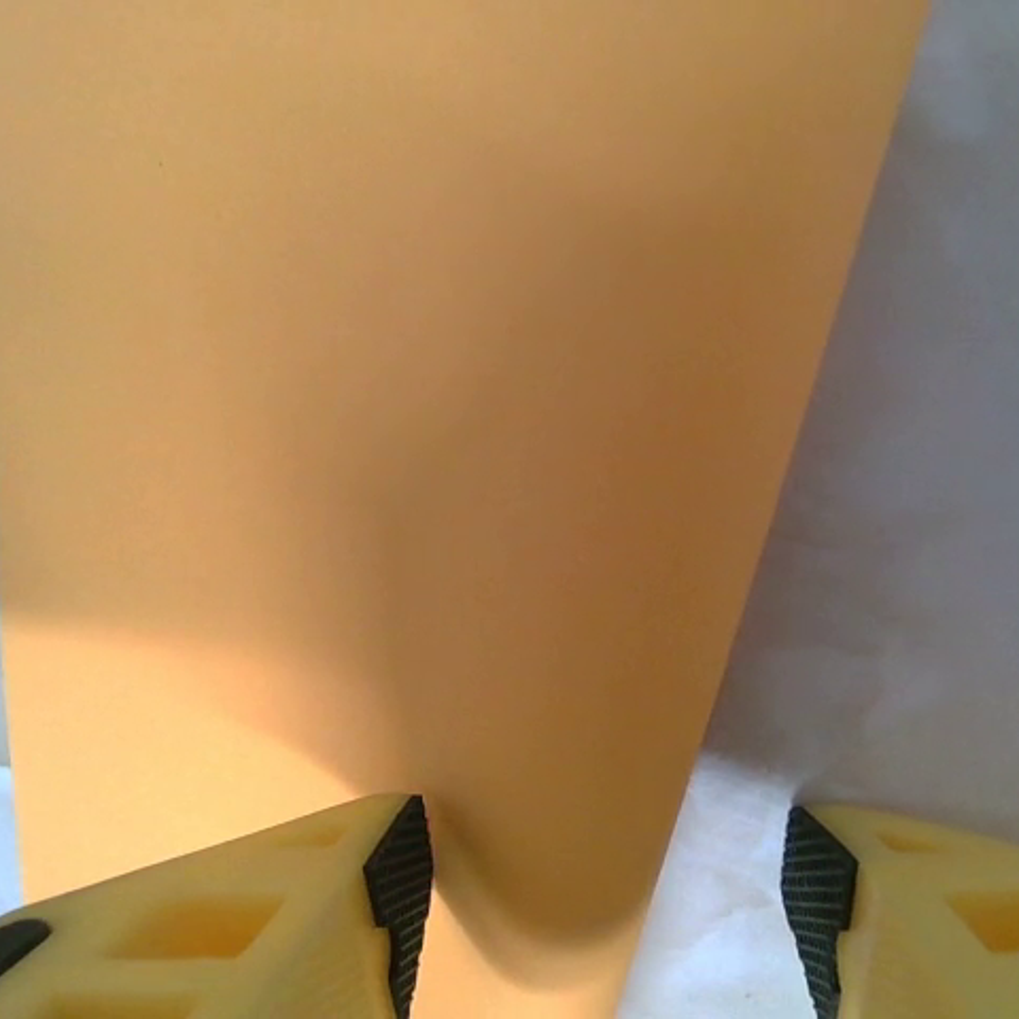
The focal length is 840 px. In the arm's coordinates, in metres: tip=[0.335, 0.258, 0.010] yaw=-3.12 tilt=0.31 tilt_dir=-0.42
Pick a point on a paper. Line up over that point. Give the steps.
Paper: pixel (398, 425)
Going straight down, the gripper lands at: (622, 817)
Offset right in the picture ~ -0.024 m
Offset up in the picture ~ 0.045 m
Picture right, in the arm's axes = (cos(yaw), sin(yaw)) = (cos(-3.12), sin(-3.12)) = (-1.000, -0.022)
Picture up, in the arm's axes = (-sin(yaw), cos(yaw)) = (0.022, -1.000)
Move = offset right * picture right + offset up * picture up = -0.024 * (-1.000, -0.022) + 0.045 * (0.022, -1.000) = (0.025, -0.044) m
New position = tip + move = (0.335, 0.258) + (0.025, -0.044) = (0.360, 0.214) m
Distance to move = sqrt(0.025**2 + (-0.044)**2) = 0.051 m
Lined up already (within 0.02 m)? 0.051 >= 0.02, so no
